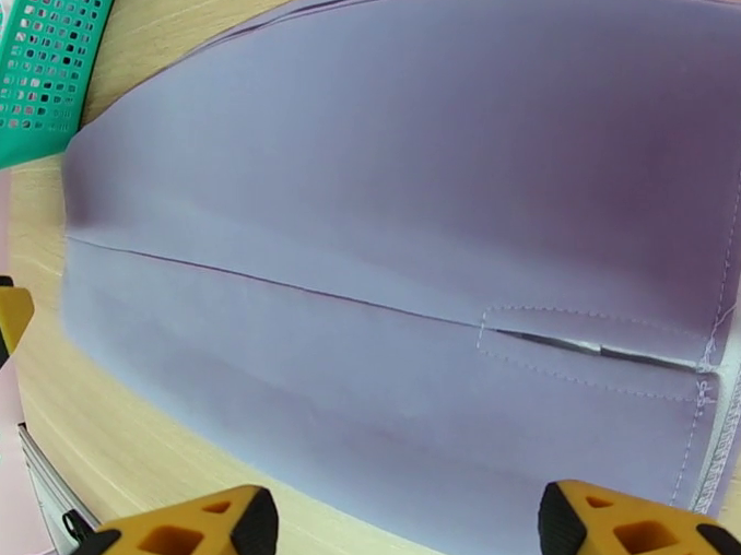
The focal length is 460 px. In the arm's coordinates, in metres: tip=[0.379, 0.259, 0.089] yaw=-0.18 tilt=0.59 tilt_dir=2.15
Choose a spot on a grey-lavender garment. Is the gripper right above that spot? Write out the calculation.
Grey-lavender garment: pixel (345, 224)
Spot straight below the gripper: (501, 403)
Error right in the image: about -0.063 m
Error up in the image: about 0.067 m
Image right, in the arm's axes = (cos(yaw), sin(yaw)) = (cos(-0.18), sin(-0.18)) = (0.984, -0.179)
Image up, in the arm's axes = (-sin(yaw), cos(yaw)) = (0.179, 0.984)
Move = error right * image right + error up * image up = -0.063 * (0.984, -0.179) + 0.067 * (0.179, 0.984) = (-0.050, 0.077) m
New position = tip + move = (0.379, 0.259) + (-0.050, 0.077) = (0.329, 0.336) m
Distance to move = sqrt((-0.050)^2 + 0.077^2) = 0.092 m
Lined up (within 0.02 m)? 0.092 >= 0.02, so no
